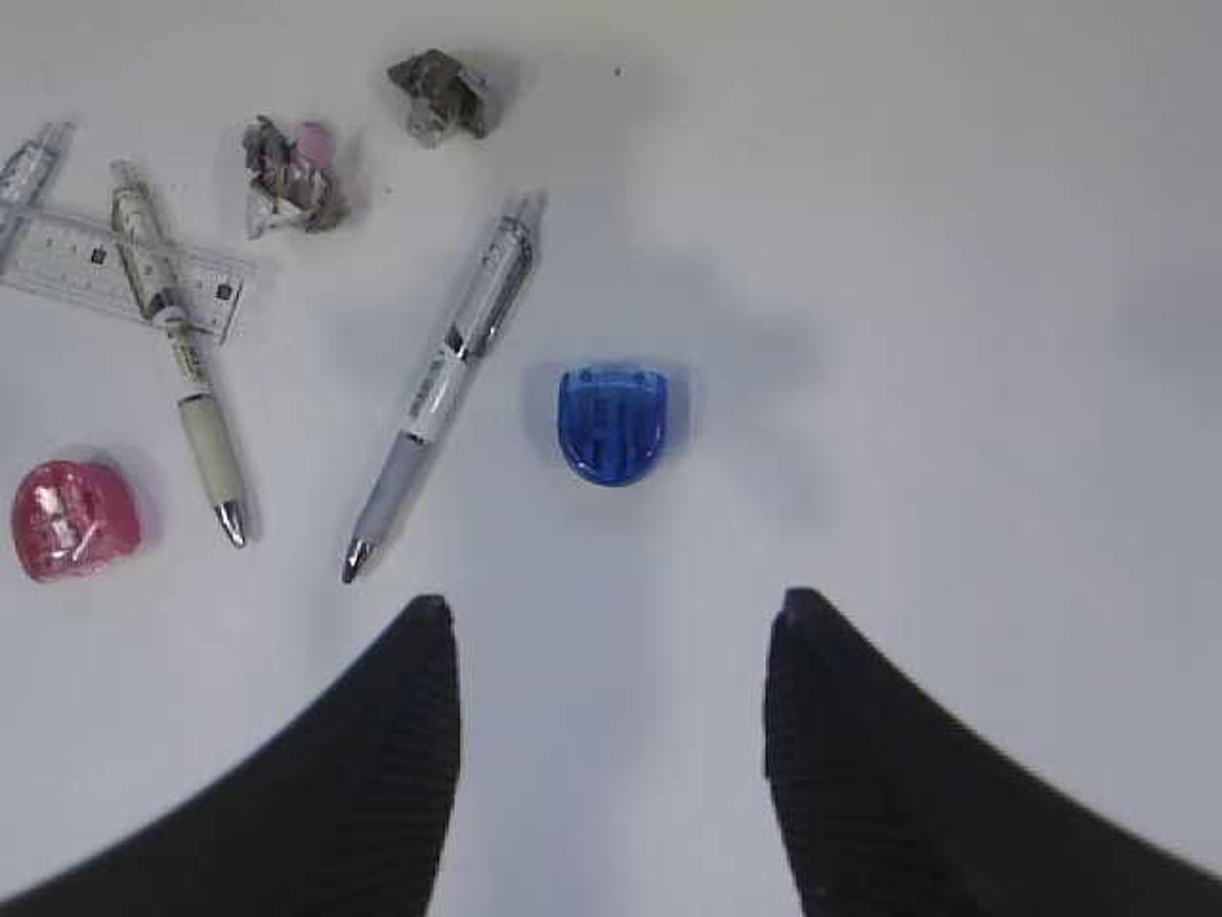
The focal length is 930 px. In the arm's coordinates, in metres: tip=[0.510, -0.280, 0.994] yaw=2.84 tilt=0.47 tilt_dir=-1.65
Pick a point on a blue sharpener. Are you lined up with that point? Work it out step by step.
Blue sharpener: at (613, 405)
Where the gripper would land: (660, 514)
Offset right in the picture ≈ -0.015 m
Offset up in the picture ≈ 0.037 m
Picture right, in the arm's axes = (cos(yaw), sin(yaw)) = (cos(2.84), sin(2.84)) = (-0.955, 0.297)
Picture up, in the arm's axes = (-sin(yaw), cos(yaw)) = (-0.297, -0.955)
Move = offset right × picture right + offset up × picture up = -0.015 × (-0.955, 0.297) + 0.037 × (-0.297, -0.955) = (0.003, -0.040) m
Target = tip + move = (0.510, -0.280) + (0.003, -0.040) = (0.513, -0.320) m
Length of the move = √(0.003² + (-0.040)²) = 0.040 m
Lined up (within 0.02 m)? 0.040 ≥ 0.02, so no
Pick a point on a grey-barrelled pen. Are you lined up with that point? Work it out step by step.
Grey-barrelled pen: at (506, 262)
Where the gripper would land: (660, 514)
Offset right in the picture ≈ -0.054 m
Offset up in the picture ≈ 0.089 m
Picture right, in the arm's axes = (cos(yaw), sin(yaw)) = (cos(2.84), sin(2.84)) = (-0.955, 0.297)
Picture up, in the arm's axes = (-sin(yaw), cos(yaw)) = (-0.297, -0.955)
Move = offset right × picture right + offset up × picture up = -0.054 × (-0.955, 0.297) + 0.089 × (-0.297, -0.955) = (0.025, -0.101) m
Target = tip + move = (0.510, -0.280) + (0.025, -0.101) = (0.535, -0.381) m
Length of the move = √(0.025² + (-0.101)²) = 0.104 m
Lined up (within 0.02 m)? 0.104 ≥ 0.02, so no
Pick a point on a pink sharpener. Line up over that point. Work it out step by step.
Pink sharpener: at (73, 507)
Where the gripper would land: (660, 514)
Offset right in the picture ≈ -0.203 m
Offset up in the picture ≈ 0.005 m
Picture right, in the arm's axes = (cos(yaw), sin(yaw)) = (cos(2.84), sin(2.84)) = (-0.955, 0.297)
Picture up, in the arm's axes = (-sin(yaw), cos(yaw)) = (-0.297, -0.955)
Move = offset right × picture right + offset up × picture up = -0.203 × (-0.955, 0.297) + 0.005 × (-0.297, -0.955) = (0.192, -0.065) m
Target = tip + move = (0.510, -0.280) + (0.192, -0.065) = (0.702, -0.345) m
Length of the move = √(0.192² + (-0.065)²) = 0.203 m
Lined up before moving (within 0.02 m)? 0.203 ≥ 0.02, so no
